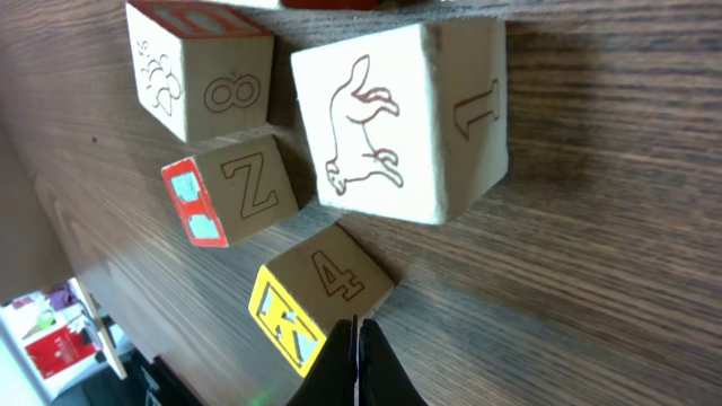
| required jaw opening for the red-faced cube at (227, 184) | 1.6 in |
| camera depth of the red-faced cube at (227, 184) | 4.5 in |
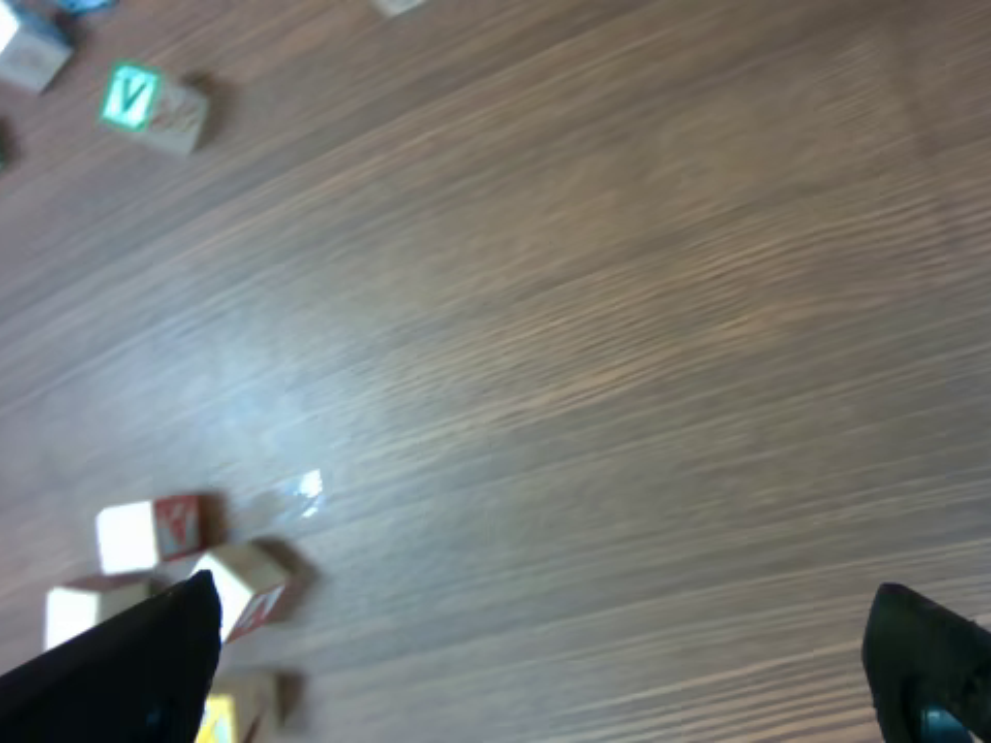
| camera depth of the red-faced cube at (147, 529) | 11.8 in |
